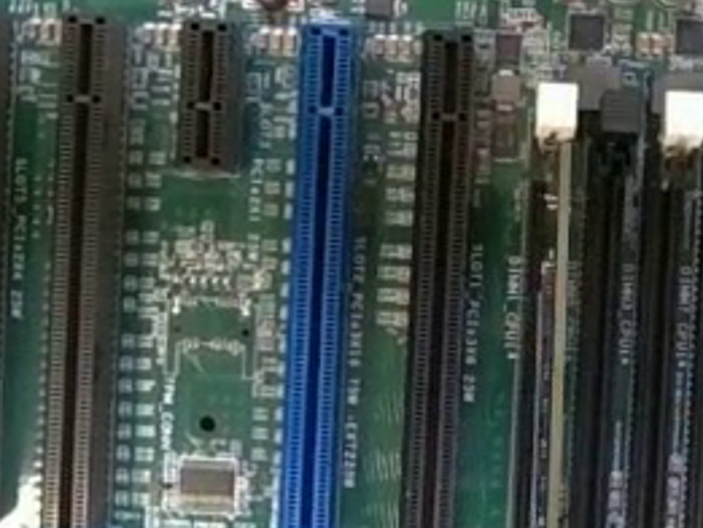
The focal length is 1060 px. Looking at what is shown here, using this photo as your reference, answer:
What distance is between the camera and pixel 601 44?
185 mm

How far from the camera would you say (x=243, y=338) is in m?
0.191

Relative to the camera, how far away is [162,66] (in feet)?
0.633

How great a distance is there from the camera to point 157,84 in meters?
0.193

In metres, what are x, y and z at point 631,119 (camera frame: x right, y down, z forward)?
(0.045, -0.023, 0.166)

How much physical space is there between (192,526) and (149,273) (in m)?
0.046

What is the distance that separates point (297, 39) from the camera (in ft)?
0.626

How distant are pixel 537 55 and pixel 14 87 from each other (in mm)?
93

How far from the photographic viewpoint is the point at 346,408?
0.621 feet

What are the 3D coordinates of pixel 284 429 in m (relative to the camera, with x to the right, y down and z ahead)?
(-0.011, 0.028, 0.182)

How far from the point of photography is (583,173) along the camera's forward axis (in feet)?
0.598

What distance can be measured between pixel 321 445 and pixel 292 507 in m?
0.012

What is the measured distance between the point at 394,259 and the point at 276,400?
0.107ft

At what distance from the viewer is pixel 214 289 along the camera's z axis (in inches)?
7.56
